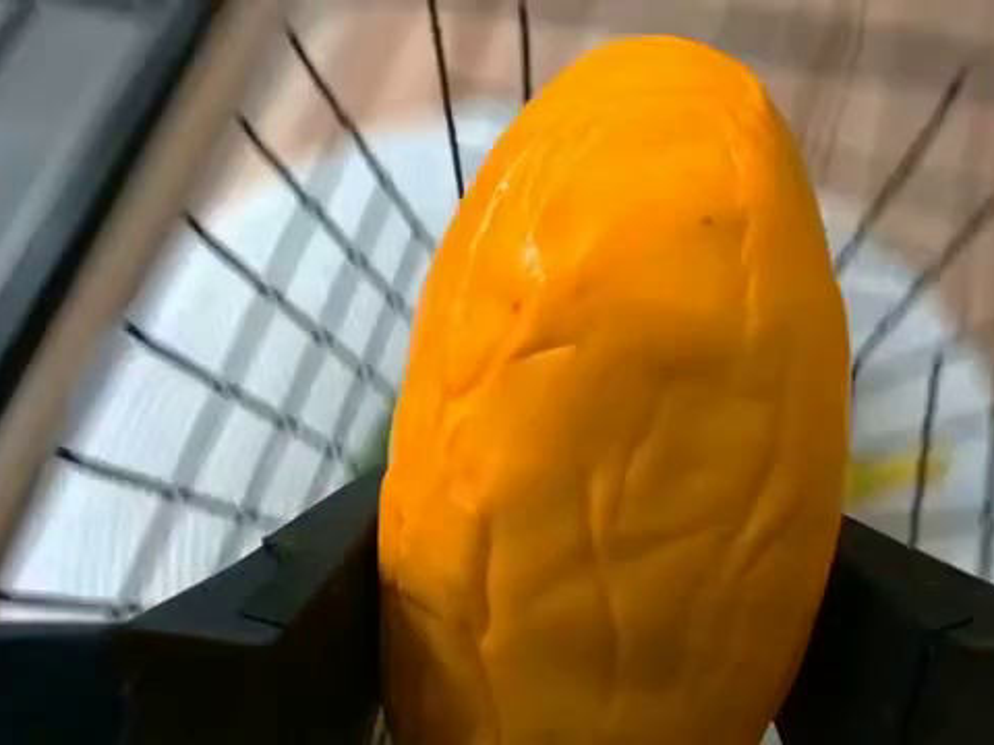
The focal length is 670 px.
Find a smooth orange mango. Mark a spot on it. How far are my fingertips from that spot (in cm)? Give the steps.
Where the fingertips would meet: pixel (575, 495), depth ≈ 11.0 cm
Smooth orange mango: pixel (618, 404), depth ≈ 6.3 cm
Forward = object depth - fingertip depth = 6.3 - 11.0 = -4.7 cm
Right of the fingertips ≈ 0.0 cm
Down from the fingertips ≈ -1.7 cm
Distance = √(forward² + right² + down²) = √((-4.7)² + 0.0² + (-1.7)²) = 5.0 cm
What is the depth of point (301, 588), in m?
0.06
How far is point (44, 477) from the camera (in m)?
0.26
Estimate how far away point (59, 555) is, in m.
0.25
